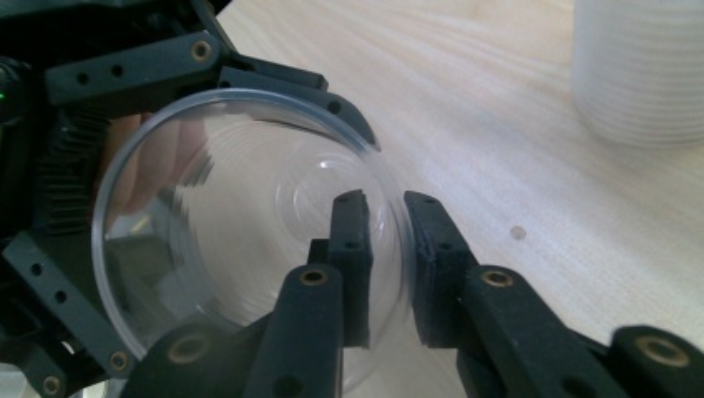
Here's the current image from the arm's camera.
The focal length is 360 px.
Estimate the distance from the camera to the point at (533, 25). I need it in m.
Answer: 0.204 metres
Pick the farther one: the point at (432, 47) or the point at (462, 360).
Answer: the point at (432, 47)
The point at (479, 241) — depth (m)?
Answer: 0.166 metres
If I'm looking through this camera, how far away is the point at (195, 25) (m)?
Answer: 0.097 metres
